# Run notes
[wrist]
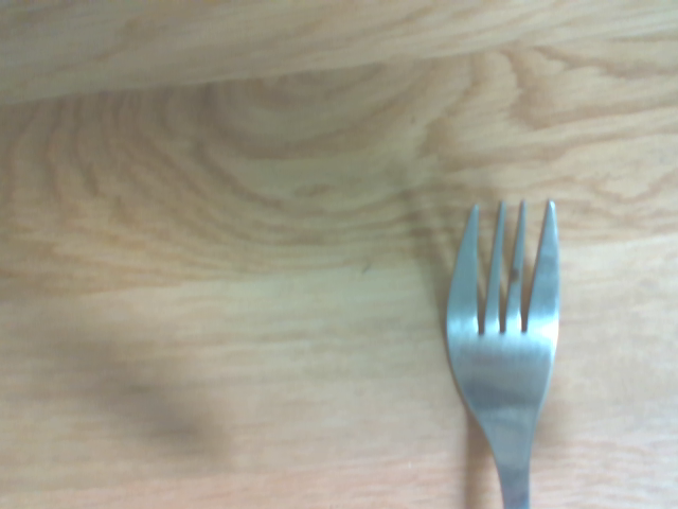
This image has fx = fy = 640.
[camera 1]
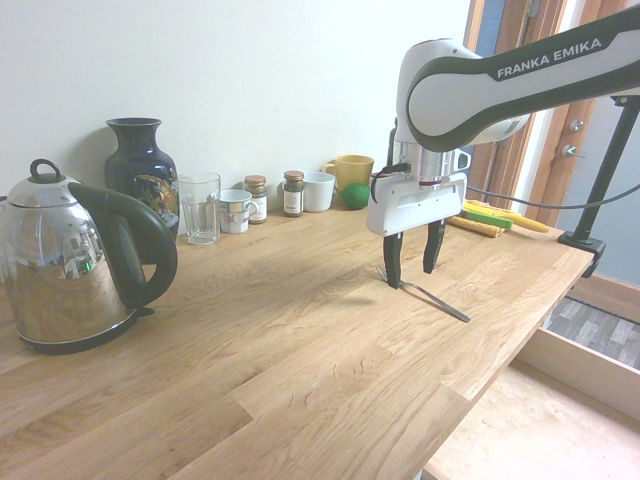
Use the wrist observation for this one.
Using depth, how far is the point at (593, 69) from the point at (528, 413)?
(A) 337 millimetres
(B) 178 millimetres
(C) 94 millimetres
C

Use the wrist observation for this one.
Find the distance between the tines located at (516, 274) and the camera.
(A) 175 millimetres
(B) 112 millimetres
A

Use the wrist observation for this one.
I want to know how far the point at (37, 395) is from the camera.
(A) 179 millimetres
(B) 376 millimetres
A

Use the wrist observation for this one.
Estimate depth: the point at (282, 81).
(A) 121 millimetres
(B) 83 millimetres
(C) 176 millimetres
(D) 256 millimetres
C

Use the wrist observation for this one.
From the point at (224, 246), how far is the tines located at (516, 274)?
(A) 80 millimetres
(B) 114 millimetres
A

